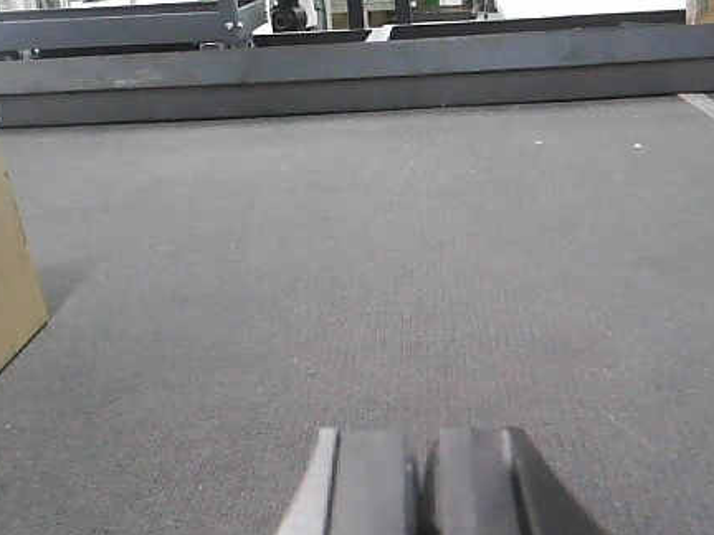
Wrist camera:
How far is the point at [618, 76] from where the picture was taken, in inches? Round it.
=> 36
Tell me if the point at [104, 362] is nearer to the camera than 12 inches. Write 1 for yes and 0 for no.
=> 0
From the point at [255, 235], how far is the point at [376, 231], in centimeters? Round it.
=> 9
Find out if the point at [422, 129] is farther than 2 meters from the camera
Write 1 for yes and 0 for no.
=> 0
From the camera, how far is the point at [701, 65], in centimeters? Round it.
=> 91
